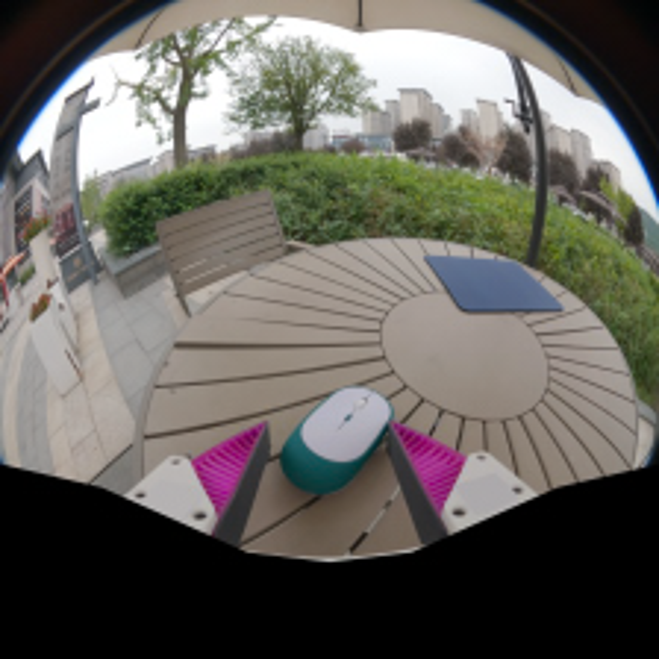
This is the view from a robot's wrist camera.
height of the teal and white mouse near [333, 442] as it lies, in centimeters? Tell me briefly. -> It's 3.6 centimeters tall.
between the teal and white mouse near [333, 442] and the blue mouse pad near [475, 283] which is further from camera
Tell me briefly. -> The farther one is the blue mouse pad.
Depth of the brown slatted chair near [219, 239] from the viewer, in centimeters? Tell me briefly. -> Estimated at 81.1 centimeters.
